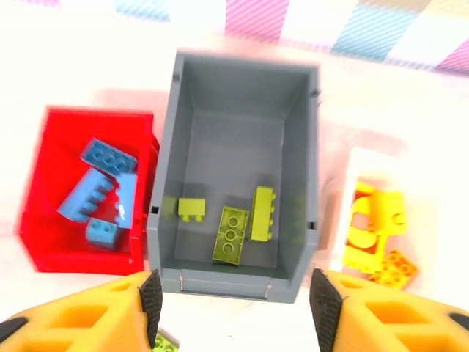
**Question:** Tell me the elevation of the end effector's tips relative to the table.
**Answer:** 27.5 centimetres

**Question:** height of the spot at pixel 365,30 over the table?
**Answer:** 4.0 centimetres

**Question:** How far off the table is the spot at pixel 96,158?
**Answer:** 2.7 centimetres

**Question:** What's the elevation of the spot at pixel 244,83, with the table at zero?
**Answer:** 8.2 centimetres

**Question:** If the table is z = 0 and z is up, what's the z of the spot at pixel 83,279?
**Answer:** 0.0 centimetres

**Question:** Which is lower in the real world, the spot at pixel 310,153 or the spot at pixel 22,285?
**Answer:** the spot at pixel 22,285

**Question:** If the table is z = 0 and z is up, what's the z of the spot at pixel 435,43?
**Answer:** 3.6 centimetres

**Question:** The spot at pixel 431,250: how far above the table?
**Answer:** 6.5 centimetres

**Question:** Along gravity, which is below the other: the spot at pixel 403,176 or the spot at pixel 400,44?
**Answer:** the spot at pixel 400,44

